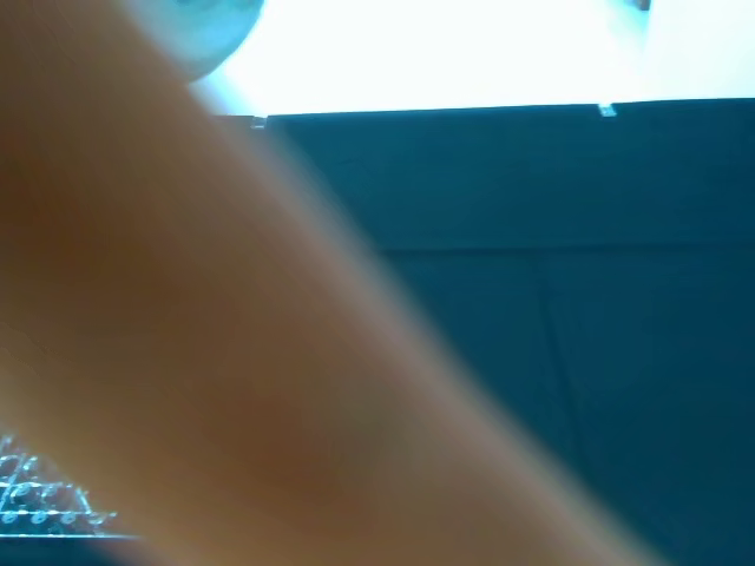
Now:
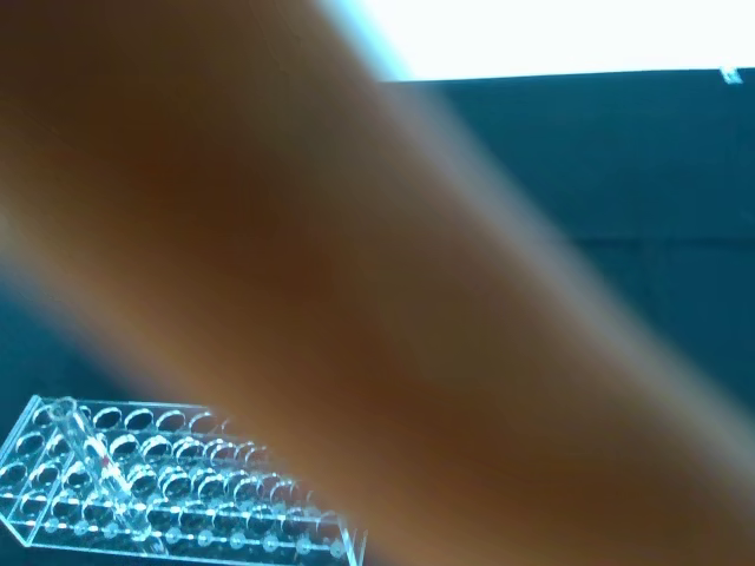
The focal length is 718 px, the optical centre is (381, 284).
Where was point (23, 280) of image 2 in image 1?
out of view
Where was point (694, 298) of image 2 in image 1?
[577, 296]
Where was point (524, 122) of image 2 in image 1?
[429, 147]
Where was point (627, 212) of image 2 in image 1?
[520, 225]
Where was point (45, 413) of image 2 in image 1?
out of view
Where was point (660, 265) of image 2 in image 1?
[548, 269]
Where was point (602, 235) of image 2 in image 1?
[499, 245]
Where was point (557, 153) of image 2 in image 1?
[459, 175]
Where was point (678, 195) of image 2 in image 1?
[563, 210]
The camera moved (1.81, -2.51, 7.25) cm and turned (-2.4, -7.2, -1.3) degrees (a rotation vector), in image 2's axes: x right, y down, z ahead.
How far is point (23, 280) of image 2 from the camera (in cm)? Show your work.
Same point in image 1: out of view, so can't triangulate
Depth ≈ 74.8 cm
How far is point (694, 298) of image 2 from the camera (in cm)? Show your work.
Same point in image 1: (577, 296)
Lens distortion: small
Without the rotation = (577, 296) rotated by (2.4, 7.2, 1.3) degrees = (678, 271)
Parallax in y = 271 - 298 = -27 px
Pixels from centre = 271 - 284 = -13 px
Depth = (focal length × move down - pixels from centre × move ahead) / parallax = (718 × (-2.51) - (-13) × 7.25) / (-27) = (-1802.18 - (-94.25)) / (-27) = -1707.93 / (-27) = 63.3 cm
